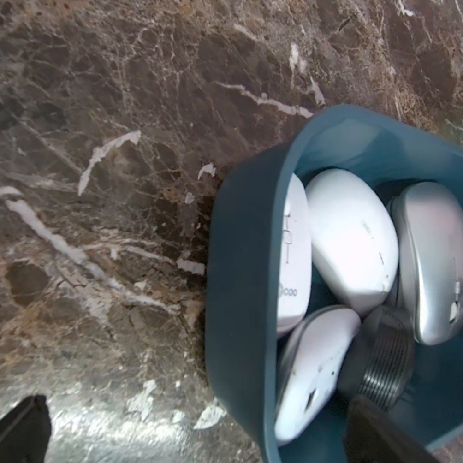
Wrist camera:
by how far is the white mouse seen at column 351, row 223 above or below the gripper axis in the wrist cam image
In mm, please. Format: JSON Count up as positive. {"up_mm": 10}
Along the tool's pointing axis, how far past the tip is the silver mouse seen at column 431, row 290, in mm? Format: JSON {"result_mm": 113}
Determine the axial distance between the fingertips and the white mouse seen at column 351, row 223. In mm, please. Format: JSON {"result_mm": 109}
